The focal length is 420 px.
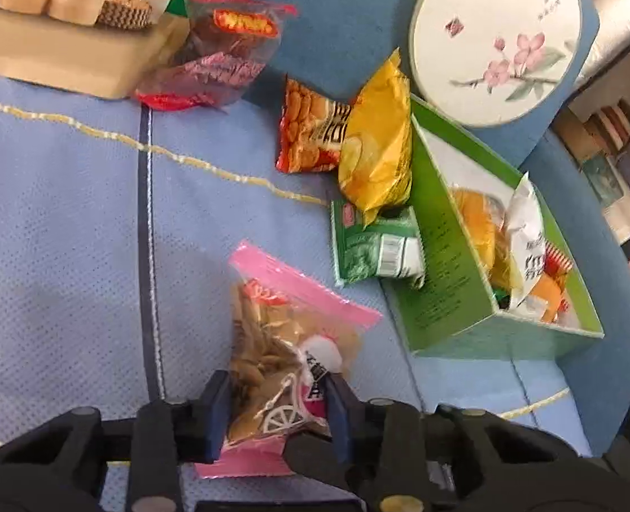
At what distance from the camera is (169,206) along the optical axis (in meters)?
0.20

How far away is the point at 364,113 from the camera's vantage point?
0.25 m

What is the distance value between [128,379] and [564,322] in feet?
1.51

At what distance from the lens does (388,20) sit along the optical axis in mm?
305

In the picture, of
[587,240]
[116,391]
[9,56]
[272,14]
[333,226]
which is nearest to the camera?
[116,391]

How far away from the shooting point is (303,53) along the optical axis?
0.999 feet

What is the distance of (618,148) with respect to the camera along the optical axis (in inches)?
22.67

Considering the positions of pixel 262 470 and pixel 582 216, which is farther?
pixel 582 216

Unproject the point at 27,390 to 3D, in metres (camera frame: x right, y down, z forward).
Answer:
(-0.093, 0.043, 0.108)

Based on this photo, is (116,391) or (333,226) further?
(333,226)

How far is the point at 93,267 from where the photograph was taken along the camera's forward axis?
0.15 metres

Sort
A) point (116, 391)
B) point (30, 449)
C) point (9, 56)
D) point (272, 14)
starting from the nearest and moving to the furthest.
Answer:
point (30, 449)
point (116, 391)
point (9, 56)
point (272, 14)

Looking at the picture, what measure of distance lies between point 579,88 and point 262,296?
2.206 ft

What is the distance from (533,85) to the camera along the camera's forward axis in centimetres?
37.5

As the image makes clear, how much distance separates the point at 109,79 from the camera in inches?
7.74

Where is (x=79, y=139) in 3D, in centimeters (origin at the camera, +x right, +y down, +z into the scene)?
(-11.5, -6.0, 17.9)

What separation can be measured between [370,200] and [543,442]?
17.8 centimetres

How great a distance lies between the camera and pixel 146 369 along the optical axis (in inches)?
5.67

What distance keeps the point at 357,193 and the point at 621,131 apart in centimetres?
61.9

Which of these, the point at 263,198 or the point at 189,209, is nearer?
the point at 189,209

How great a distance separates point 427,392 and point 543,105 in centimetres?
39.6

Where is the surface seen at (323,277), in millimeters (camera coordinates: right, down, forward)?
(5, 13, 247)

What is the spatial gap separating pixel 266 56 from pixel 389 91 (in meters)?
0.08
